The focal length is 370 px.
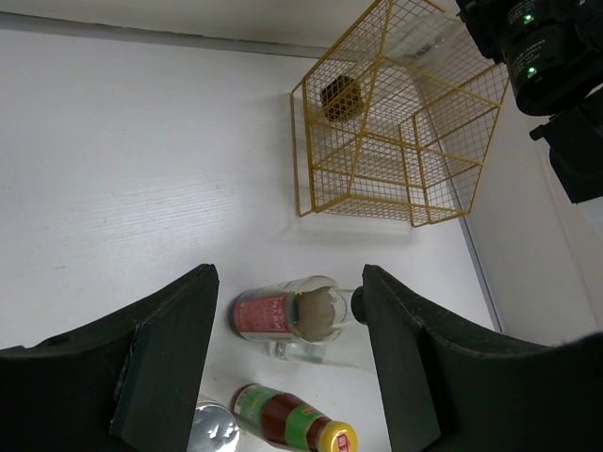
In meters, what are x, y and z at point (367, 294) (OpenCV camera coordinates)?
(0.024, 0.024, 0.139)

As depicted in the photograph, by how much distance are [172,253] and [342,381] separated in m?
0.297

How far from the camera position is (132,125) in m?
0.452

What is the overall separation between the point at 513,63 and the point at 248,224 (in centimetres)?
34.8

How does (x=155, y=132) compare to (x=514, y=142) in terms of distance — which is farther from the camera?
(x=514, y=142)

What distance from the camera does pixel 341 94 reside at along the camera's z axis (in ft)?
1.753

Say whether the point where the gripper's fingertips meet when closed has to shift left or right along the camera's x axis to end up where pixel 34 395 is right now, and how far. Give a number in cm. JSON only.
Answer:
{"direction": "left", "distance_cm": 3.3}

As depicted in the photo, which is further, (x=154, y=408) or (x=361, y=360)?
(x=361, y=360)

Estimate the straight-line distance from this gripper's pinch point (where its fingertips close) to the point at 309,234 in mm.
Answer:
406

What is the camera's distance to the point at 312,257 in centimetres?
54.9

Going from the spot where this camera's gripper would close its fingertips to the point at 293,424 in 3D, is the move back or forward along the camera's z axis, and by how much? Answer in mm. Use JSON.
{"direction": "forward", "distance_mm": 185}

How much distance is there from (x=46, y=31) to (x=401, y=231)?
22.91 inches

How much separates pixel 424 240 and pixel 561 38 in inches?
17.26

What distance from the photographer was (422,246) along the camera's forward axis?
0.686 metres

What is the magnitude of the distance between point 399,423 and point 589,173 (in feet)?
0.962

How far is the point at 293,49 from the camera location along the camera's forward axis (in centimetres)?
63.1

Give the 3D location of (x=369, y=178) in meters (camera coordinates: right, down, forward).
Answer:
(0.114, -0.091, 0.639)

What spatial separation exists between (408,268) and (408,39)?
365mm

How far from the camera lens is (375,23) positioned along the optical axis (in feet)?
1.661

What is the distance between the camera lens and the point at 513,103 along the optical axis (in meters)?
0.723

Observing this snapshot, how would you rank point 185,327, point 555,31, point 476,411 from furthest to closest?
point 555,31 → point 185,327 → point 476,411

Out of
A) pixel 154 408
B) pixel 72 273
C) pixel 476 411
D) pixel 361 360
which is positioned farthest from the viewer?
pixel 361 360

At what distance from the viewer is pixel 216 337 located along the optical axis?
0.447 m

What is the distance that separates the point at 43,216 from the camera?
38.2 cm

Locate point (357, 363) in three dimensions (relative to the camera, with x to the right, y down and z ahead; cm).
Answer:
(8.0, 19.6, 54.8)

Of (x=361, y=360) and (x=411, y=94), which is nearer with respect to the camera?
(x=361, y=360)

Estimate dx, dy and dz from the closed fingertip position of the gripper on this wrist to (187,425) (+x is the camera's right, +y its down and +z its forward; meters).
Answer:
(-0.030, 0.043, -0.037)
